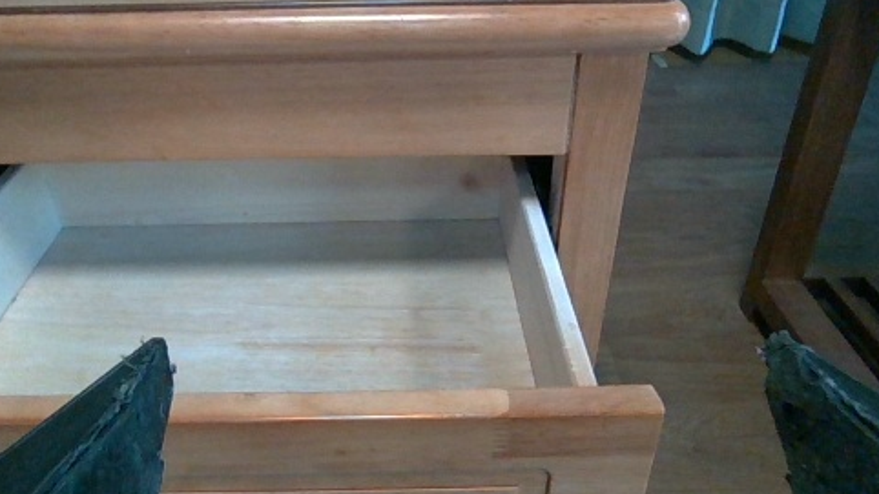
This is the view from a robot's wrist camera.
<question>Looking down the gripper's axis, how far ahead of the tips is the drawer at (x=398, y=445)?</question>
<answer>Estimated 0.108 metres.</answer>
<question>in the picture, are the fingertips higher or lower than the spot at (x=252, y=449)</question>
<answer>The fingertips are higher in the picture.</answer>
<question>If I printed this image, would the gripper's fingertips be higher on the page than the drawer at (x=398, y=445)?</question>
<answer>Yes.</answer>
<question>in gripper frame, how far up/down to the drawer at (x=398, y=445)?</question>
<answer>Shift 0.143 metres down.</answer>
